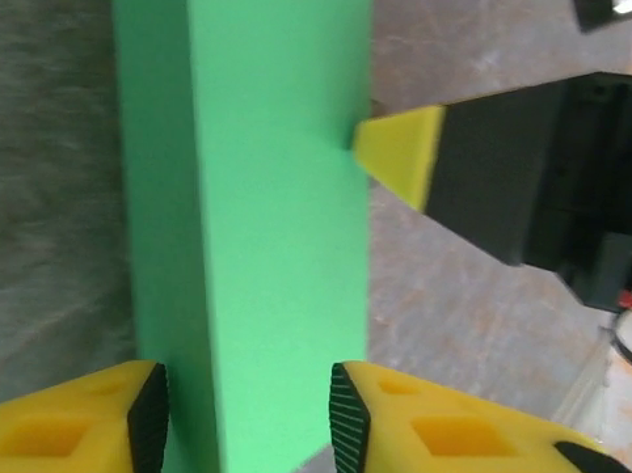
How far is the green paper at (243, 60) from the end of the gripper fingers?
[A] 0.9 inches
[B] 3.8 inches
[C] 8.0 inches
[D] 1.8 inches
-> [B] 3.8 inches
